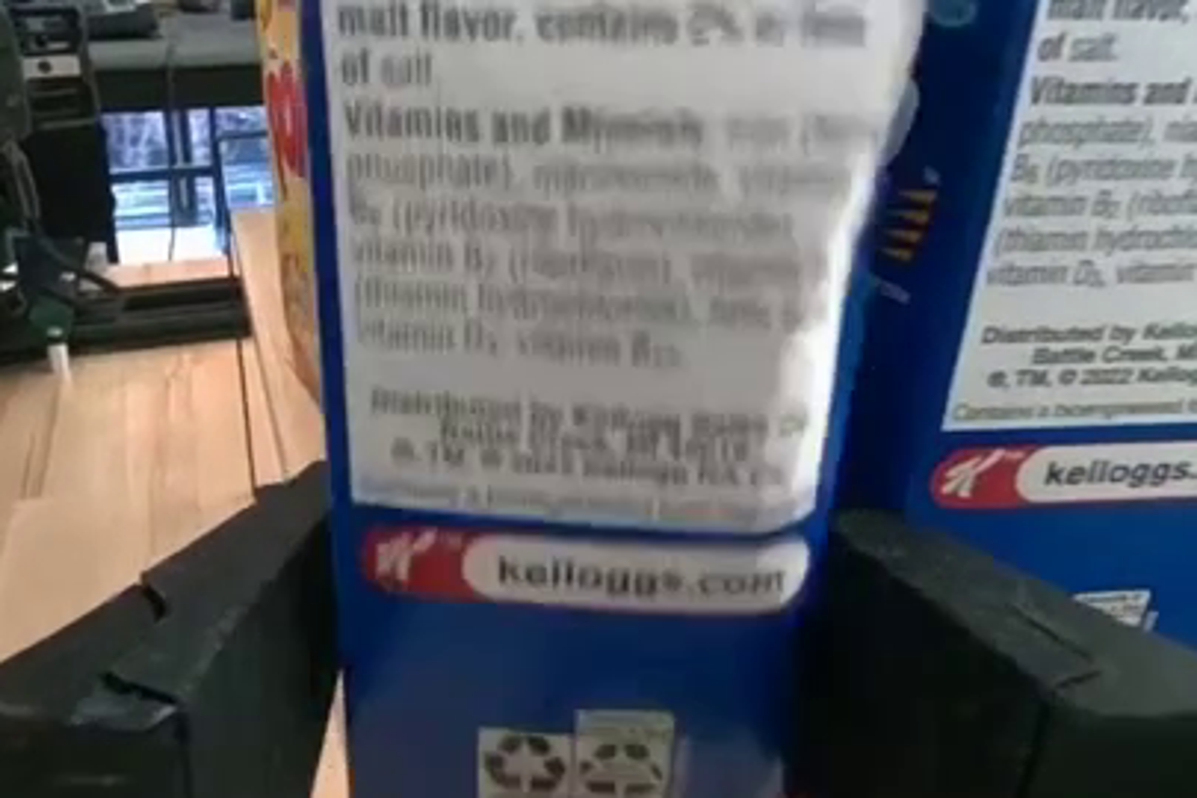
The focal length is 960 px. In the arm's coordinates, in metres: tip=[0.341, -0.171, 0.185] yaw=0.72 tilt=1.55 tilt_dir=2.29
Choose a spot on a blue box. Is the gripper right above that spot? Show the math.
Blue box: pixel (613, 305)
Where the gripper would land: below the picture
Error right in the picture ≈ -0.001 m
Error up in the picture ≈ -0.028 m, ignoring height (the point only appears above the landing spot because of the viewpoint)
Picture right, in the arm's axes = (cos(yaw), sin(yaw)) = (cos(0.72), sin(0.72)) = (0.752, 0.659)
Picture up, in the arm's axes = (-sin(yaw), cos(yaw)) = (-0.659, 0.752)
Move = error right · picture right + error up · picture up = -0.001 · (0.752, 0.659) + (-0.028) · (-0.659, 0.752) = (0.018, -0.022) m
Target = tip + move = (0.341, -0.171) + (0.018, -0.022) = (0.359, -0.193) m
Distance to move = √(0.018² + (-0.022)²) = 0.028 m
Lined up (within 0.02 m)? 0.028 ≥ 0.02, so no
